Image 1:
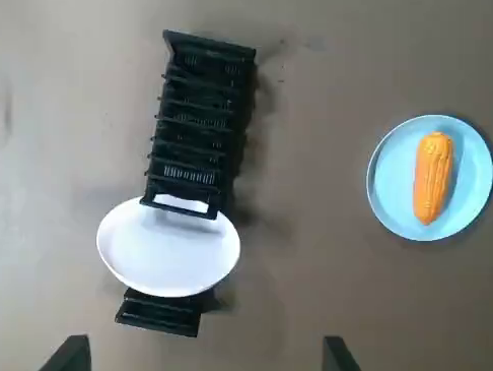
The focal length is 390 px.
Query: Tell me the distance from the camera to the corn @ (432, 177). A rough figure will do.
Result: 56cm
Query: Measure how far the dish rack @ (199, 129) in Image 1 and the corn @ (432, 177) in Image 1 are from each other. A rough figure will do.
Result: 33cm
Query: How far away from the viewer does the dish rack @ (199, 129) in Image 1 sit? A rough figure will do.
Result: 55cm
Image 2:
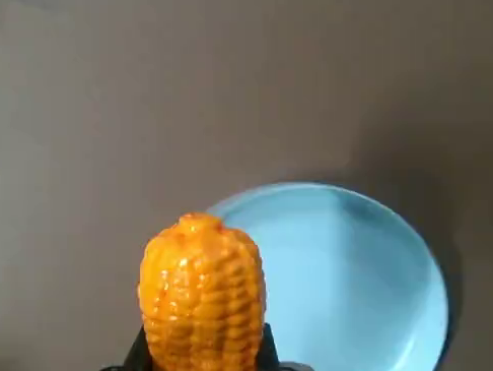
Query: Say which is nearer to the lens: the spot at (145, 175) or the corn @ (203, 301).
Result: the corn @ (203, 301)
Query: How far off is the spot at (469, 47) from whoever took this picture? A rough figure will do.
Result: 24cm
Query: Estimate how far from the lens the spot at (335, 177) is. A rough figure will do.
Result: 25cm
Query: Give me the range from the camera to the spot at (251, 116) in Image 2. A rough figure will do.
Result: 24cm
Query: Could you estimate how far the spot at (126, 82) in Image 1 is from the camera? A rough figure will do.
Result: 57cm
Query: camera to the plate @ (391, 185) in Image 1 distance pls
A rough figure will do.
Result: 60cm
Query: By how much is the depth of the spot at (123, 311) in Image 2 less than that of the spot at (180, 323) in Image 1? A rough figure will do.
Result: 28cm
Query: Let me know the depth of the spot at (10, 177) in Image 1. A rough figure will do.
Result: 59cm
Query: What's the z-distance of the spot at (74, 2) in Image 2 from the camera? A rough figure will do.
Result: 23cm
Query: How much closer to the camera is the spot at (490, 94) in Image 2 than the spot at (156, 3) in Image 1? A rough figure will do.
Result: 32cm
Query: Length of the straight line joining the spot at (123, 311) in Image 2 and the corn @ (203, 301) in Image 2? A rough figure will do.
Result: 18cm
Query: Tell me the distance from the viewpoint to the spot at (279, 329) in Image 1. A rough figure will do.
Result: 63cm
